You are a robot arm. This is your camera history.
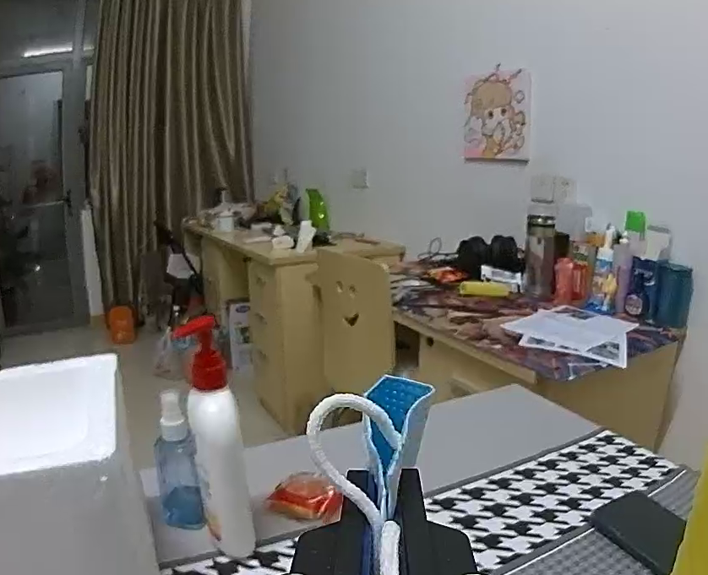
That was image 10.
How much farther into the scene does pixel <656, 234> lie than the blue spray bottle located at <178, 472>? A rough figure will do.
718 millimeters.
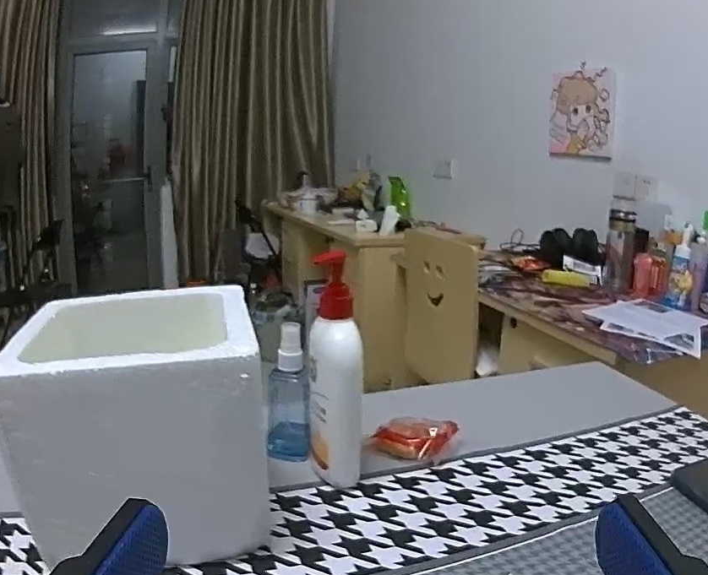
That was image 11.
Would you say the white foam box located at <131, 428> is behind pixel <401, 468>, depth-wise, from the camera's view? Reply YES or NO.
NO.
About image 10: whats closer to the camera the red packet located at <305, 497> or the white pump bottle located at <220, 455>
The white pump bottle.
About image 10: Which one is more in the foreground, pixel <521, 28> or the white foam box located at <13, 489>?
The white foam box located at <13, 489>.
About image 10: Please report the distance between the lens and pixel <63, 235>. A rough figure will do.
3400 millimeters.
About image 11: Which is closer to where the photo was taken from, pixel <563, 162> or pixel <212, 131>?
Pixel <563, 162>.
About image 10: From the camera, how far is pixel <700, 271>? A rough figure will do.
1033 millimeters.
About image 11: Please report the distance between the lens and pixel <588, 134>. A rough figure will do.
1520 millimeters.
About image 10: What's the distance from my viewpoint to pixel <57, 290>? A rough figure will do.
3438 millimeters.
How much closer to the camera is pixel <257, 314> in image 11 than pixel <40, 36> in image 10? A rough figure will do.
404 millimeters.
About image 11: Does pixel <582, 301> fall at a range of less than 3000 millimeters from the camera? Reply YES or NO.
YES.
